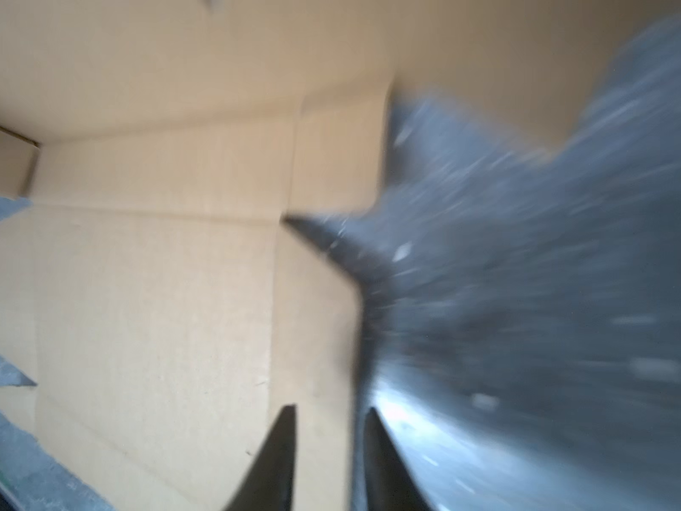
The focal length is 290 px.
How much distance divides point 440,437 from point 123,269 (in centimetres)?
20.0

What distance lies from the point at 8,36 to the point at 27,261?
215 millimetres

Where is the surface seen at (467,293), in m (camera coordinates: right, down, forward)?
(0.049, 0.014, 0.114)

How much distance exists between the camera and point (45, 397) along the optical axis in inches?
9.28

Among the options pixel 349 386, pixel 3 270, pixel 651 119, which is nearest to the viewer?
pixel 651 119

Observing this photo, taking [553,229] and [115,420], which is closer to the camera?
[553,229]

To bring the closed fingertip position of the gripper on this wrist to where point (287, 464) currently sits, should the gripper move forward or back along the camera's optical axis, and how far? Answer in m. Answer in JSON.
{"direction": "back", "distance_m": 0.021}

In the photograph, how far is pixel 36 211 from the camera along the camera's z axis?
0.758 feet

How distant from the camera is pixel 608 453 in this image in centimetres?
9.9

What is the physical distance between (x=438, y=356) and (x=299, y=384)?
2.61 inches

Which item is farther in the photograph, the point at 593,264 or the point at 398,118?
the point at 398,118

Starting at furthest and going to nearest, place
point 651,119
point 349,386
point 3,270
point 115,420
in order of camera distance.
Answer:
1. point 3,270
2. point 115,420
3. point 349,386
4. point 651,119

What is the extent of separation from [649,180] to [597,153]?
0.051ft

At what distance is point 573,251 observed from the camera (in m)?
0.101

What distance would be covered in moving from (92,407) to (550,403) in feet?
0.922

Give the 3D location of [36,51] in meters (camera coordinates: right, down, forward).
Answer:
(-0.124, -0.078, 0.112)

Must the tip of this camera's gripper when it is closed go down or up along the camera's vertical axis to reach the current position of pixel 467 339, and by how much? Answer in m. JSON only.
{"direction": "up", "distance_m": 0.020}

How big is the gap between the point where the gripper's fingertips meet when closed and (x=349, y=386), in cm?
3.8

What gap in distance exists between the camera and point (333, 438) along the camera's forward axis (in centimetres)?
13.4

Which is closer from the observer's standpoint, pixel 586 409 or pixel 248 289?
pixel 586 409

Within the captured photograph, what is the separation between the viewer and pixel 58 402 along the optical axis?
0.225 metres

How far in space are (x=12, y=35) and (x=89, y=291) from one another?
0.149 metres

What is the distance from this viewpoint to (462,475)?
116 mm

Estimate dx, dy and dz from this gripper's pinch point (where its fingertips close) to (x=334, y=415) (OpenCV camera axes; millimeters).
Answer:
(2, 20, 40)

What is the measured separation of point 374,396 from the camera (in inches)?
5.10

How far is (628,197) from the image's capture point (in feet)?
0.312

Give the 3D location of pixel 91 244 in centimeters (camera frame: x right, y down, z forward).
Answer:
(-17.7, -0.8, 19.5)
